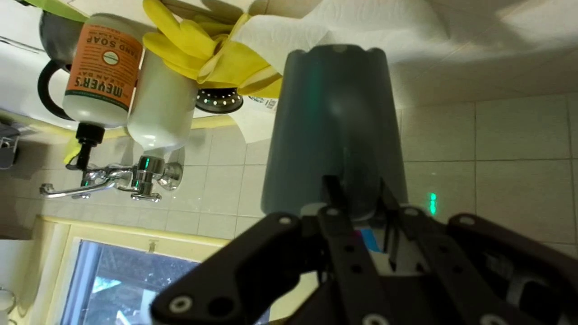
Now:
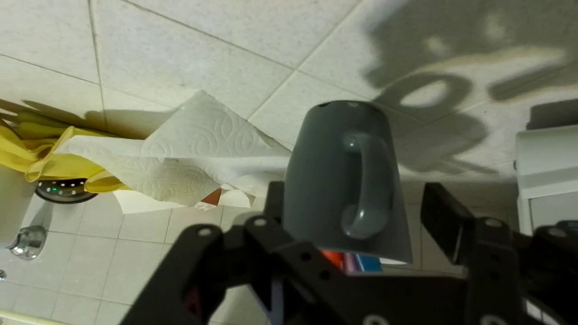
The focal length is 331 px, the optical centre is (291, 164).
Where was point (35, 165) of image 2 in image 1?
[207, 65]
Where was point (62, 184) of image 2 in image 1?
[215, 96]
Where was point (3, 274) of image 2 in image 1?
[159, 196]
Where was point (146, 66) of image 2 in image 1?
out of view
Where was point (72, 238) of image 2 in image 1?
[205, 169]
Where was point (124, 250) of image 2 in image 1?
[251, 174]
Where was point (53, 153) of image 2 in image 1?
[229, 42]
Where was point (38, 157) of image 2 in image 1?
[213, 52]
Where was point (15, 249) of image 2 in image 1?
[161, 180]
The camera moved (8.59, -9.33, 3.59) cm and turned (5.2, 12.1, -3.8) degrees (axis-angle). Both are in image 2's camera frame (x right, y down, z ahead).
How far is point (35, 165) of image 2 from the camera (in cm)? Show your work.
In image 1: (207, 65)
Lens distortion: small
Corrected for the turn = (207, 65) rotated by (-5.2, -12.1, 3.8) degrees = (137, 83)
Parallax in x = 137 - 35 = 102 px
Pixels from centre = 137 - 291 = -154 px
Depth = (focal length · move right - pixels from centre · move ahead) / parallax = (331 · 8.59 - (-154) · 3.59) / 102 = (2843.29 - (-552.86)) / 102 = 3396.15 / 102 = 33.3 cm
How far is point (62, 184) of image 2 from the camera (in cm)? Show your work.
In image 1: (215, 96)
Lens distortion: small
Corrected for the turn = (215, 96) rotated by (-5.2, -12.1, 3.8) degrees = (142, 116)
Parallax in x = 142 - 62 = 80 px
Pixels from centre = 142 - 291 = -149 px
Depth = (focal length · move right - pixels from centre · move ahead) / parallax = (331 · 8.59 - (-149) · 3.59) / 80 = (2843.29 - (-534.91)) / 80 = 3378.2 / 80 = 42.2 cm
